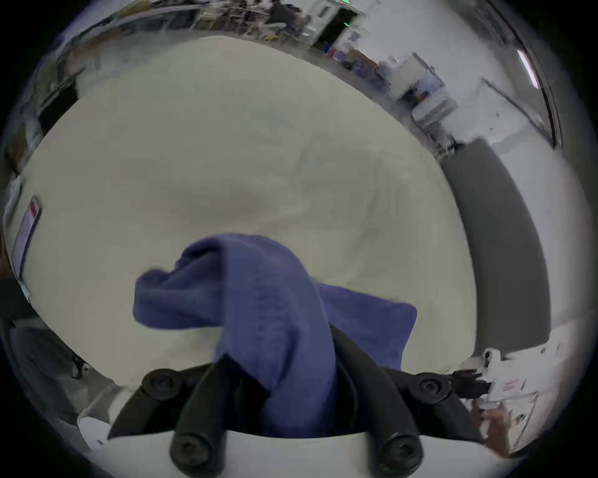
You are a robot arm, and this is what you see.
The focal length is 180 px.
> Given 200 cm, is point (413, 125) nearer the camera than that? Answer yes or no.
No.
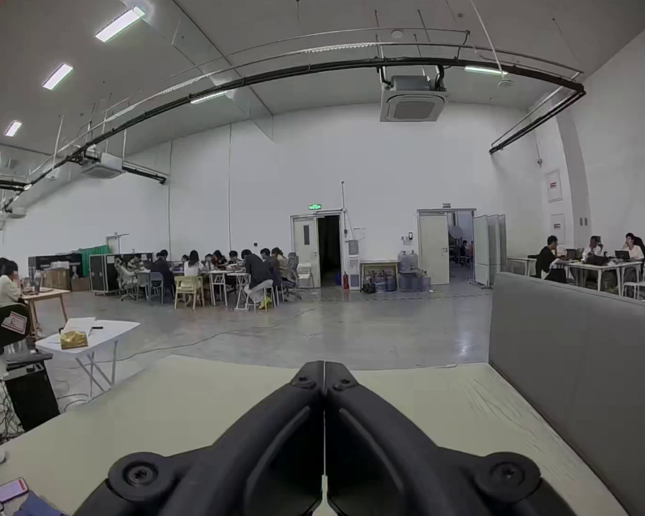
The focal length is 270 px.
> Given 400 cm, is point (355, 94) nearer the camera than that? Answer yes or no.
No.
